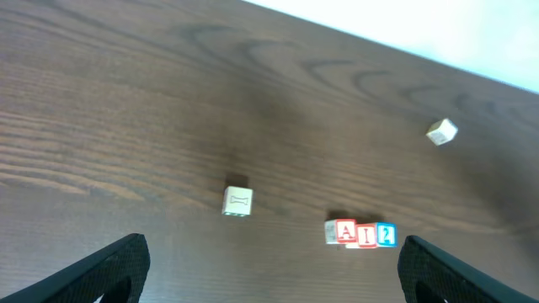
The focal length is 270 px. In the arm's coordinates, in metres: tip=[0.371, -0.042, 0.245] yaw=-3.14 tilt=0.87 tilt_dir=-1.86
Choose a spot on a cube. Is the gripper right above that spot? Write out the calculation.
Cube: at (238, 194)
Where the gripper would land: (200, 252)
Gap right in the image ~ 0.035 m
Gap up in the image ~ 0.065 m
Image right, in the arm's axes = (cos(yaw), sin(yaw)) = (cos(-3.14), sin(-3.14)) = (-1.000, -0.002)
Image up, in the arm's axes = (-sin(yaw), cos(yaw)) = (0.002, -1.000)
Move = gap right * image right + gap up * image up = 0.035 * (-1.000, -0.002) + 0.065 * (0.002, -1.000) = (-0.035, -0.065) m
Target = tip + move = (0.371, -0.042) + (-0.035, -0.065) = (0.336, -0.107) m
Distance to move = sqrt((-0.035)**2 + (-0.065)**2) = 0.074 m
Lined up (within 0.02 m)? 0.074 >= 0.02, so no
